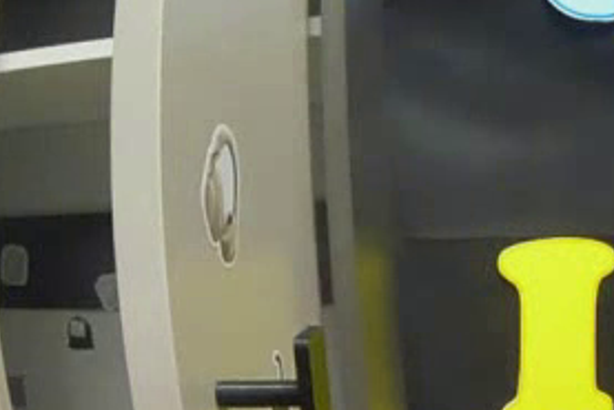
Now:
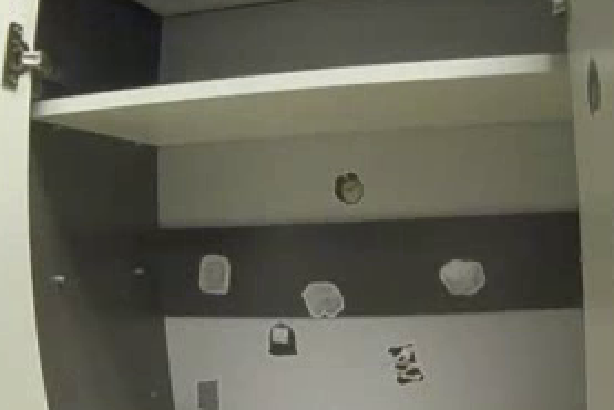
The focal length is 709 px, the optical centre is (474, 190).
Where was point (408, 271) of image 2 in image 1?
hidden
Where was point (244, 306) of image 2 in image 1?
[43, 298]
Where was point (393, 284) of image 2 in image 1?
hidden
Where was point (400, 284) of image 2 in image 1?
hidden
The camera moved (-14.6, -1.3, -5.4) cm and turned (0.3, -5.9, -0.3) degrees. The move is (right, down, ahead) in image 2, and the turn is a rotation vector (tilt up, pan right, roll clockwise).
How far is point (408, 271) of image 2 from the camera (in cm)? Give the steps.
Same point in image 1: hidden, so can't triangulate
Estimated depth: about 78.6 cm
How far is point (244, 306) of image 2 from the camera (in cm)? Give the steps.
Same point in image 1: (43, 298)
Lens distortion: too large to triangulate
Estimated depth: about 77.7 cm
